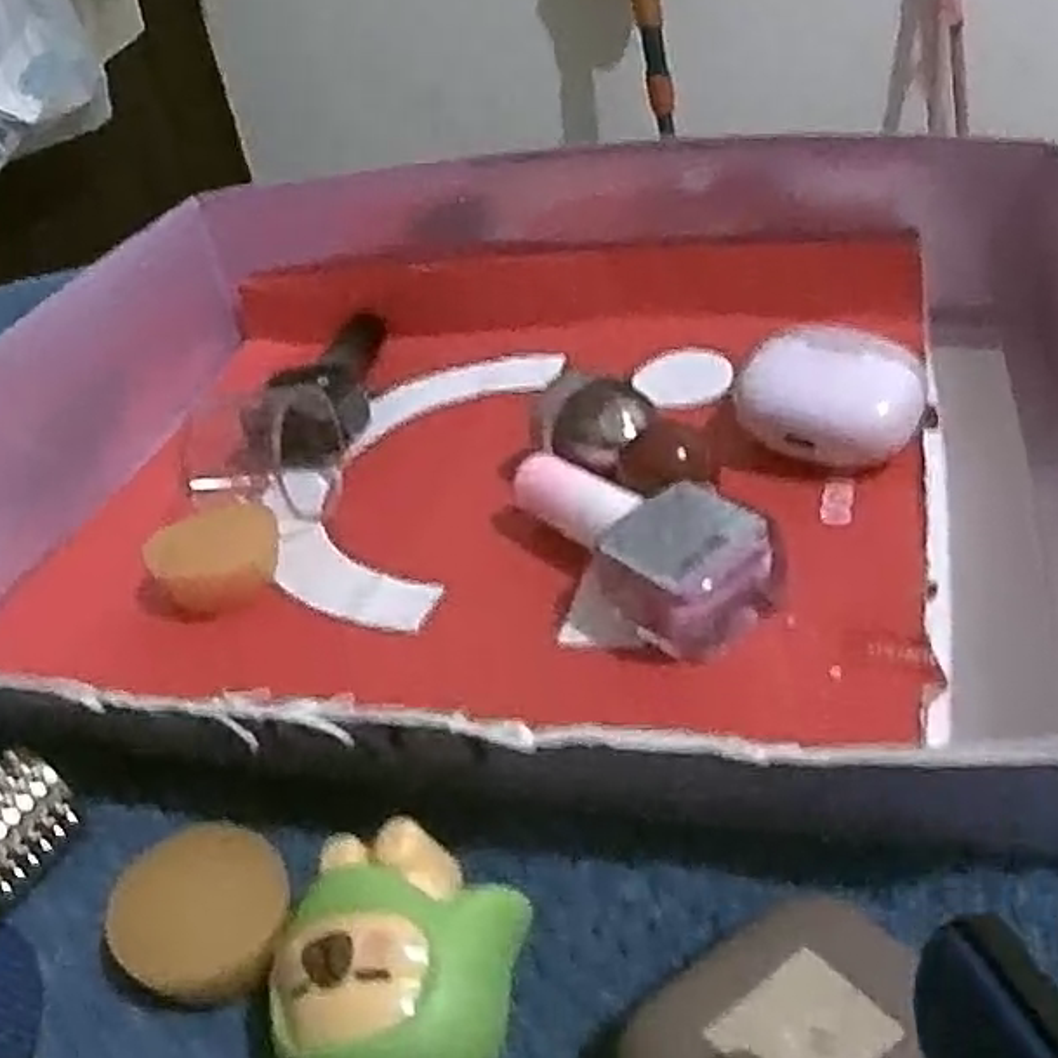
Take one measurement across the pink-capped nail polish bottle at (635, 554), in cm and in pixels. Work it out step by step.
Actual span ≈ 3.3 cm
Edges: (608, 608), (672, 485)
Span in the image = √((672 - 608)² + (608 - 485)²) = 139 px
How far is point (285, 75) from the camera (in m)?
1.469
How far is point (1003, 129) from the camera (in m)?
1.199
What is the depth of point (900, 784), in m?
0.161
